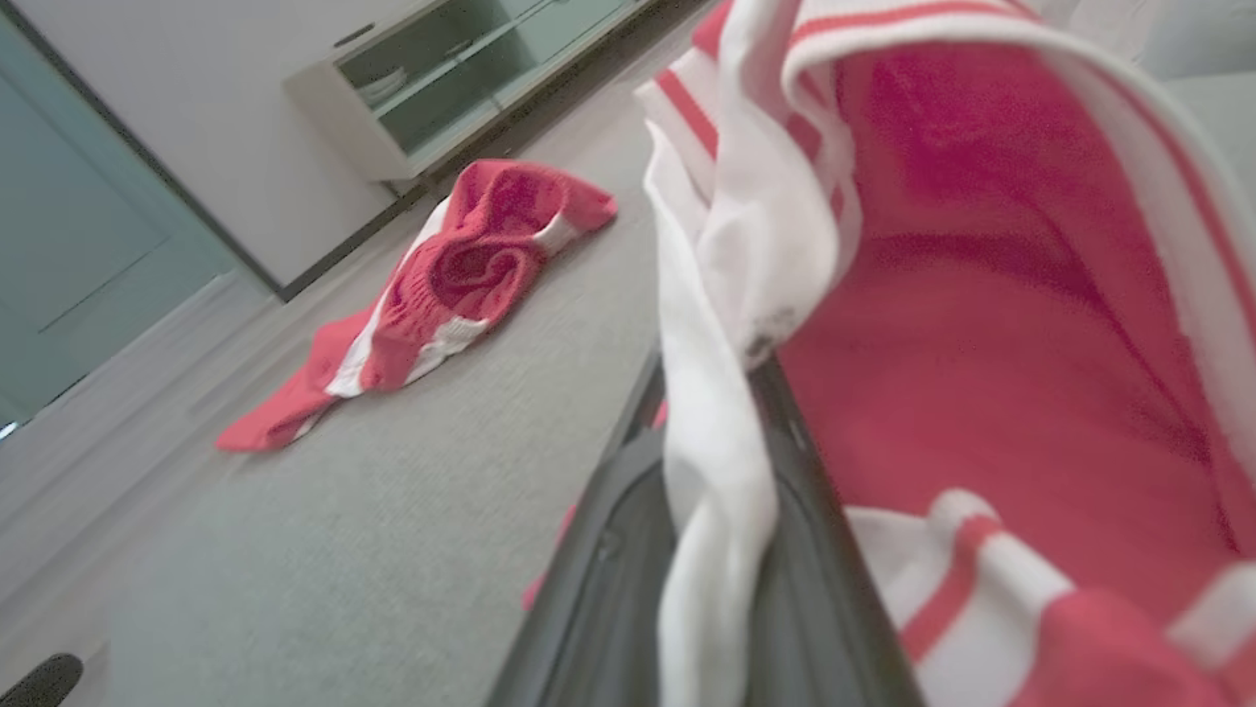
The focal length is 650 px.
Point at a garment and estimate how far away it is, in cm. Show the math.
Location: (523, 209)
Edges: (259, 451), (561, 172)
Size in pixels = √((561 − 259)² + (451 − 172)²) = 411 px
Actual size ≈ 24.7 cm
Distance = focal length × actual size ÷ size in pixels = 650 × 24.7 ÷ 411 = 39.1 cm
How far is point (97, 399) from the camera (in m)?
2.06
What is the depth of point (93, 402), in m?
2.05
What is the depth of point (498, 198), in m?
0.39
